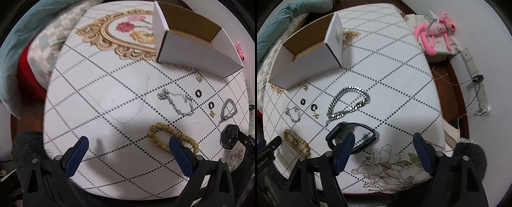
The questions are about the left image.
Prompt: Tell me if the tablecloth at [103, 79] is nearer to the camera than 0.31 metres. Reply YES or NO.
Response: YES.

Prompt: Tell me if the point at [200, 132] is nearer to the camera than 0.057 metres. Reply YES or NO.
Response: NO.

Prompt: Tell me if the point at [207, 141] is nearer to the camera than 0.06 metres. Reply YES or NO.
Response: NO.

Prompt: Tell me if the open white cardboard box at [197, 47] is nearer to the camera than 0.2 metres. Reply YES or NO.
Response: YES.

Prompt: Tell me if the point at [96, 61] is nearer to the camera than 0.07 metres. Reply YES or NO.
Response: NO.

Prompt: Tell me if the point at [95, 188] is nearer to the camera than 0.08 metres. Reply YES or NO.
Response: NO.

